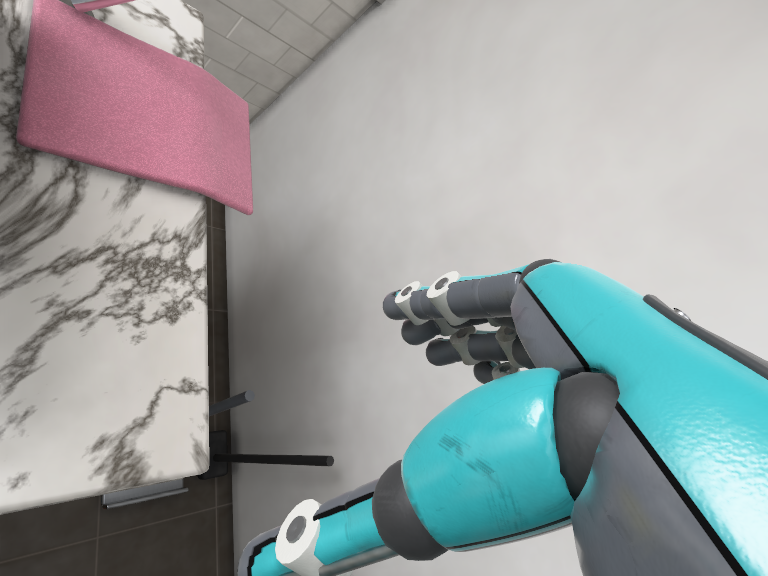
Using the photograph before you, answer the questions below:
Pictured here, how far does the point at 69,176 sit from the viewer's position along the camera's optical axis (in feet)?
1.540

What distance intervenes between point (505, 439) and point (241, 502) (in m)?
1.434

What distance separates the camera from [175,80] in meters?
0.580

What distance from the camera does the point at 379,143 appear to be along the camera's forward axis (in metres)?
1.054

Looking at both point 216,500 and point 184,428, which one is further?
point 216,500

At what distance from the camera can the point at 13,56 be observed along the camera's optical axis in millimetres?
462

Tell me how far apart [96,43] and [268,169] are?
887 millimetres

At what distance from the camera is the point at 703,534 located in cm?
3.8

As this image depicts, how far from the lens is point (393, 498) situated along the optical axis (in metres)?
0.065

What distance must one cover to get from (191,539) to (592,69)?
146.1 cm

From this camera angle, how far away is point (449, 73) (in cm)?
92.9

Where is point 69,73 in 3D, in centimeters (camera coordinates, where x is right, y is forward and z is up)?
(-35.3, 48.6, 24.0)

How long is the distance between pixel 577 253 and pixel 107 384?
66.7cm

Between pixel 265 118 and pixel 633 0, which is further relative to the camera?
pixel 265 118

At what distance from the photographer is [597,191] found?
0.691 m

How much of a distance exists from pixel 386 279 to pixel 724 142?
0.630 meters

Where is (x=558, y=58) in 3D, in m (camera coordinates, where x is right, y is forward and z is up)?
(0.307, 0.763, 0.404)

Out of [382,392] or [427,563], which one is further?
[382,392]

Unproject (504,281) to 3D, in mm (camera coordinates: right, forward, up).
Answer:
(26, 93, 1)

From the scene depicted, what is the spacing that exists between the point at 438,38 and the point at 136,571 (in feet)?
4.849

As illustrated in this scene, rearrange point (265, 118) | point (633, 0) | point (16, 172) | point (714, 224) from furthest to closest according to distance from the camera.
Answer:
1. point (265, 118)
2. point (633, 0)
3. point (714, 224)
4. point (16, 172)

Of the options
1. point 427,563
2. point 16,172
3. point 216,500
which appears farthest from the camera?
point 216,500

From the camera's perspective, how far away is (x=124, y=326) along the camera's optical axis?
0.468 m
